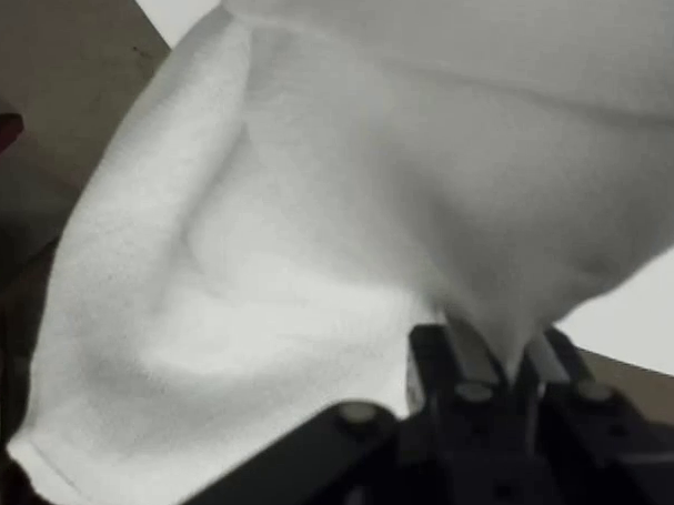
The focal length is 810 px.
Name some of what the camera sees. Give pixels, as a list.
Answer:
- towel (331, 163)

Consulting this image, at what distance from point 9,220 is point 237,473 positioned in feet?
5.628

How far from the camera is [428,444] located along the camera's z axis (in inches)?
4.87

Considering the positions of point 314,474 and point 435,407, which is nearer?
point 314,474

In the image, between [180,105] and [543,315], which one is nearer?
[543,315]

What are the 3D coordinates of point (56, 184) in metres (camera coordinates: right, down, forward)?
(-0.553, -0.133, 1.602)

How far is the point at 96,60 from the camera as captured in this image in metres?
1.398

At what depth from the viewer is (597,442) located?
0.115 metres

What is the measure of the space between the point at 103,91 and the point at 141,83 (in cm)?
7.5

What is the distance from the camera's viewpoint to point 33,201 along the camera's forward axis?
164.2 cm

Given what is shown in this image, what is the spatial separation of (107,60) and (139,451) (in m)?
1.301

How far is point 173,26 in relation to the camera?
442 millimetres

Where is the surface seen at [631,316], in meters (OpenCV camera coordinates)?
(0.184, 0.040, 0.511)

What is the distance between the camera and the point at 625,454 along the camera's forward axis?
0.107 m

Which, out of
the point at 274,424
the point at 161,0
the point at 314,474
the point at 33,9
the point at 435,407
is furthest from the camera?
the point at 33,9

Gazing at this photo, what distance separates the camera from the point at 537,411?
133 mm

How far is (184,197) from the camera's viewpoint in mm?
190

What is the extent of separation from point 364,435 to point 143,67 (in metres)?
1.367
